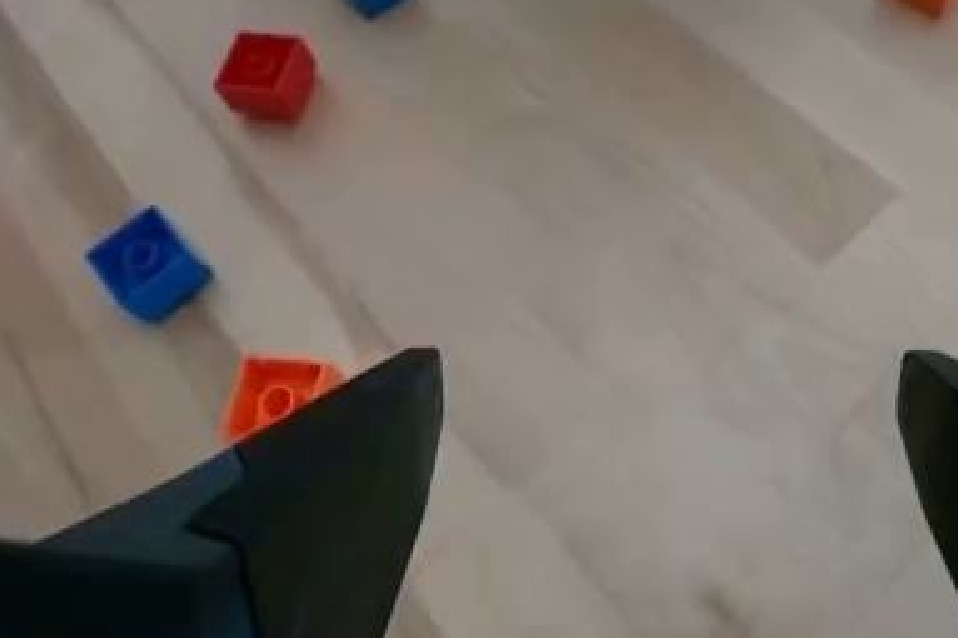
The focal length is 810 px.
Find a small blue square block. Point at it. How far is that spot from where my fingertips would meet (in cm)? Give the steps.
Where the fingertips would meet: pixel (674, 378), depth ≈ 10.9 cm
Small blue square block: pixel (148, 268), depth ≈ 31.6 cm
Ahead = object depth − fingertip depth = 31.6 − 10.9 = 20.7 cm
Right of the fingertips ≈ -18.5 cm
Down from the fingertips ≈ -0.7 cm
Total distance = √(ahead² + right² + down²) = √(20.7² + (-18.5)² + (-0.7)²) = 27.8 cm
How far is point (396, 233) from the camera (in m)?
0.336
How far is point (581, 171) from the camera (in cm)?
34.2
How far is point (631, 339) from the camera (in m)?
0.306
